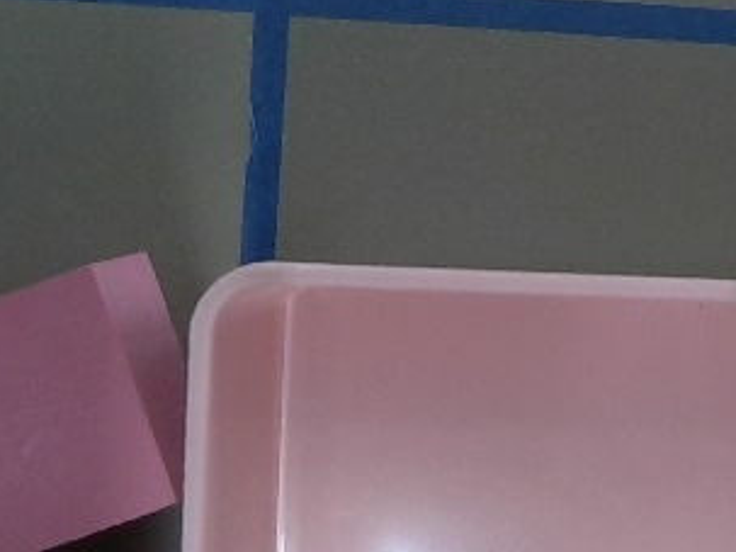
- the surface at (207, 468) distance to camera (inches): 9.2
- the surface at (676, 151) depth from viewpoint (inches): 12.8
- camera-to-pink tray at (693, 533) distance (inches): 13.1
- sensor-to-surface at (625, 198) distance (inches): 12.9
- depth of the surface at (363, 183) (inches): 12.9
